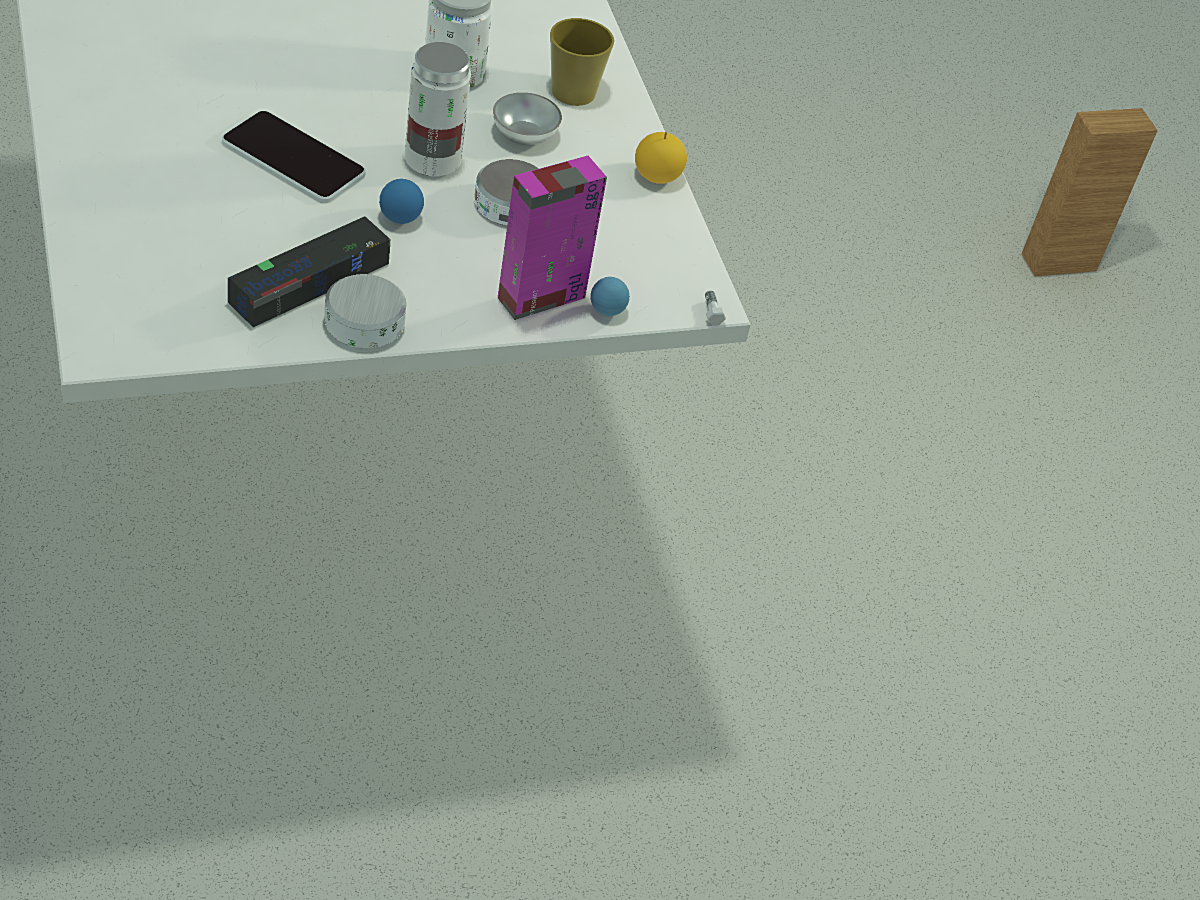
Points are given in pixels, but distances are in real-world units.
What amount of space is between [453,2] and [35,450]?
40.03 inches

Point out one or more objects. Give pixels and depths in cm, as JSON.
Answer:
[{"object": "can", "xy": [365, 311], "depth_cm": 202.8}, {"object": "bowl", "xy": [526, 117], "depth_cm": 233.4}]

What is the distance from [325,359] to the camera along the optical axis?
202.2 centimetres

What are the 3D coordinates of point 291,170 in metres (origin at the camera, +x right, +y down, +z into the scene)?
(-0.350, -0.317, 2.206)

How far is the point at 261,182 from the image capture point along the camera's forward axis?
7.208ft

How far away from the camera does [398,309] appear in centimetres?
203.7

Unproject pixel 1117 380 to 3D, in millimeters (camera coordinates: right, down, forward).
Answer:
(873, -117, 3282)

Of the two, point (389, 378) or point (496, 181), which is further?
point (389, 378)

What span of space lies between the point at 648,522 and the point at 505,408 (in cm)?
30.5

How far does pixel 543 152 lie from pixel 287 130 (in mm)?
300

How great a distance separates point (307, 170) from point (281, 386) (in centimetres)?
84.1

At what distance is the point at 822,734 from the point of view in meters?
2.70

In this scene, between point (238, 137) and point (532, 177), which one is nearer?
point (532, 177)

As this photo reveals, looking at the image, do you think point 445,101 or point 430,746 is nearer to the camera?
point 445,101

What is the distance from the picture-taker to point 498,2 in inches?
98.37

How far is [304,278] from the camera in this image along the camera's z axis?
2.05 m

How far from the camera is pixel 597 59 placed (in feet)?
7.60

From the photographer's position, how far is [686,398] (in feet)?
10.21
